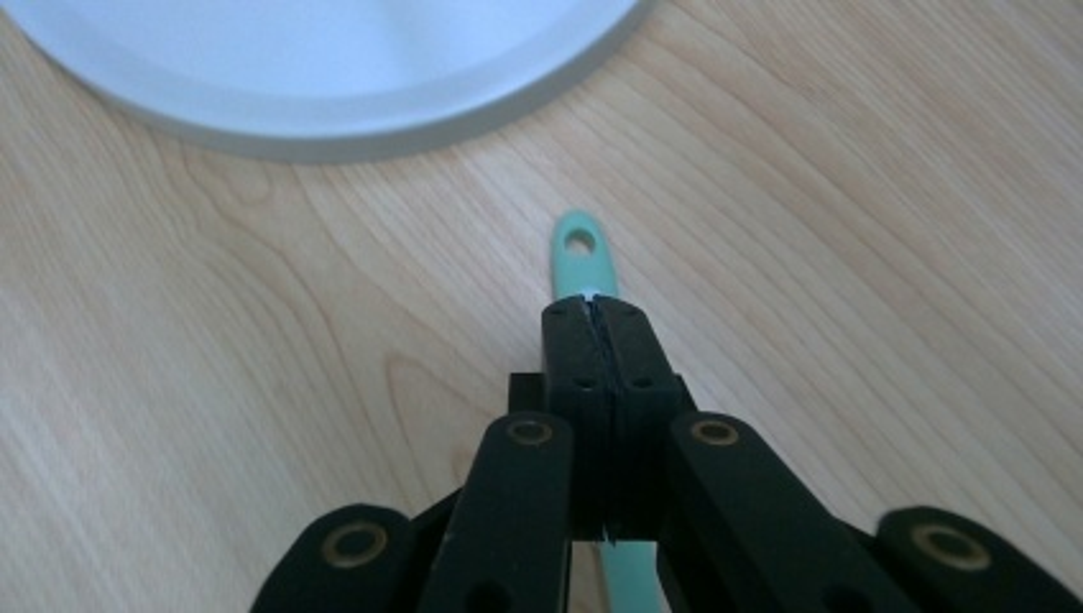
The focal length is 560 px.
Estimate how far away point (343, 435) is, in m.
0.130
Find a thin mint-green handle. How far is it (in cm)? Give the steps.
Position in the image: (583, 274)
Edges: (552, 254), (609, 254)
Size in the image = 609 - 552 = 57 px
Real size ~ 1.4 cm
Depth = focal length * real size / size in the image = 560 * 1.4 / 57 = 13.8 cm
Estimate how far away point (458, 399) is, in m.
0.133
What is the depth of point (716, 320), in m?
0.139
